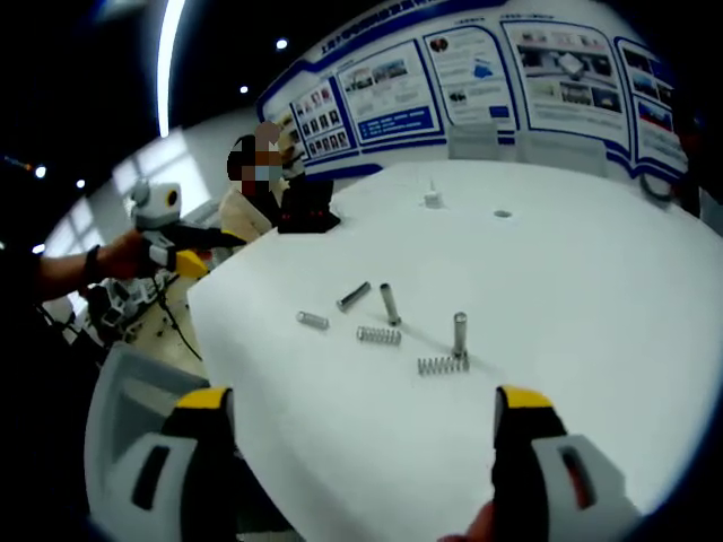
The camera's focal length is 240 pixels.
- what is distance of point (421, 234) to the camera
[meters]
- 0.448m
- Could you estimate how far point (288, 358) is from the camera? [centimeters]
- 28.5cm
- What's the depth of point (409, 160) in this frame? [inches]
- 92.3in
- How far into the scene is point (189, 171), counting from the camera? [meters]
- 3.012m
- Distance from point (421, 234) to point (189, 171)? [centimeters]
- 451.3cm
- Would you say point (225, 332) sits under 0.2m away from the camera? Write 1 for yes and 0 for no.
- 0
